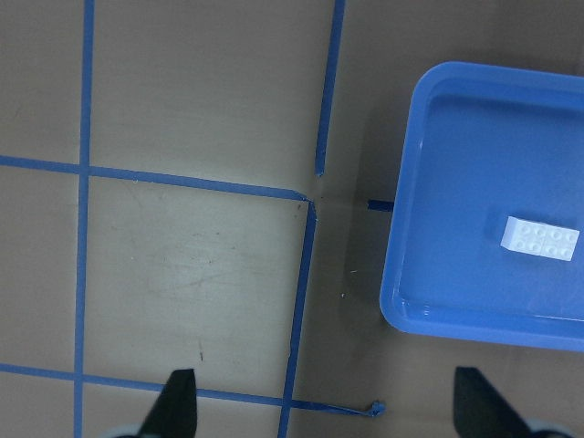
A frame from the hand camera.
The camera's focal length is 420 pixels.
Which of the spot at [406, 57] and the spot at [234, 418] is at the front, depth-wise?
The spot at [406, 57]

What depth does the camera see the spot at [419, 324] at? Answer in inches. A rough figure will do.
17 inches

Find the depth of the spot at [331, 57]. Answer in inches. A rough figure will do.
16 inches

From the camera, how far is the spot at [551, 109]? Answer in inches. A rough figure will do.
16 inches

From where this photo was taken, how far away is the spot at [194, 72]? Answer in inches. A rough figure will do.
17 inches

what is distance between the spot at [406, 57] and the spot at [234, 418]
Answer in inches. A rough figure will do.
17 inches

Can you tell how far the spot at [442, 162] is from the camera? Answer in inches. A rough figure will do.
17 inches

